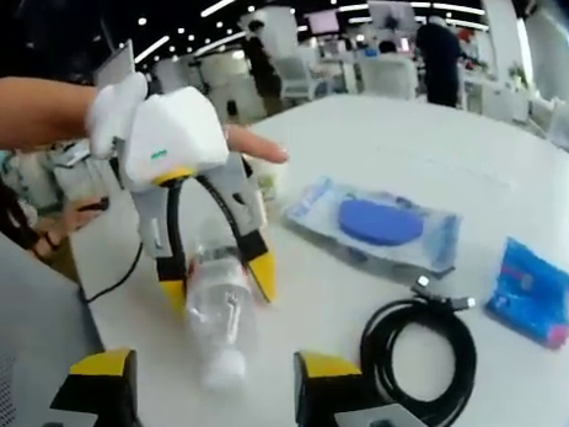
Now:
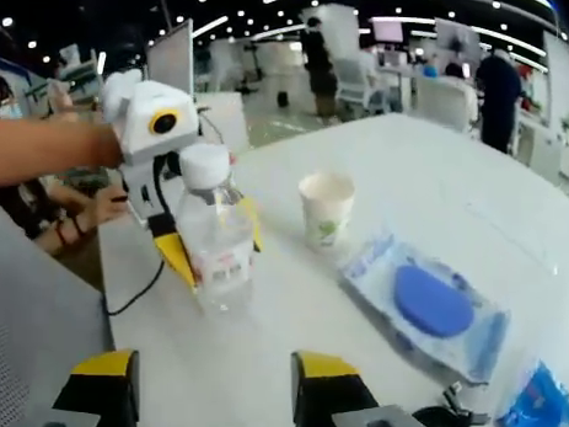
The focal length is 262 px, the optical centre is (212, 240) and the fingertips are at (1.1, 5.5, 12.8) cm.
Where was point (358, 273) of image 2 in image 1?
[301, 213]
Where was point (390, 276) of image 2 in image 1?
[333, 210]
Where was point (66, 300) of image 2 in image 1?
[48, 291]
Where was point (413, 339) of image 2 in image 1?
[364, 249]
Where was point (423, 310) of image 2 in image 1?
[371, 228]
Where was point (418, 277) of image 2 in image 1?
[361, 206]
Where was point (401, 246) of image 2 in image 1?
[340, 187]
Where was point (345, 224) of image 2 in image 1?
[282, 179]
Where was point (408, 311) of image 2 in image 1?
[356, 232]
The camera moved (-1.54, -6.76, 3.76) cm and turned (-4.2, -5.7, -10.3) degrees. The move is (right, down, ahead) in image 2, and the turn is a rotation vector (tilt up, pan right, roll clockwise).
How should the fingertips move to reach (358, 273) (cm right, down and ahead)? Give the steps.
In image 1: (301, 213)
Lens distortion: too large to triangulate
Depth ≈ 25.6 cm
Right of the camera ≈ 16.2 cm
Down from the camera ≈ 3.7 cm
Offset = (right, down, depth) - fingertips = (16.2, 3.7, 25.6) - (1.1, 5.5, 12.8) = (15.1, -1.8, 12.8) cm
Is that point where the fingertips would close? no
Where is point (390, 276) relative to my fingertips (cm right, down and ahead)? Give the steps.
In image 1: (333, 210)
Lens distortion: too large to triangulate
Depth ≈ 24.5 cm
Right of the camera ≈ 20.2 cm
Down from the camera ≈ 4.1 cm
Offset = (right, down, depth) - fingertips = (20.2, 4.1, 24.5) - (1.1, 5.5, 12.8) = (19.1, -1.4, 11.7) cm
Is that point where the fingertips would close? no
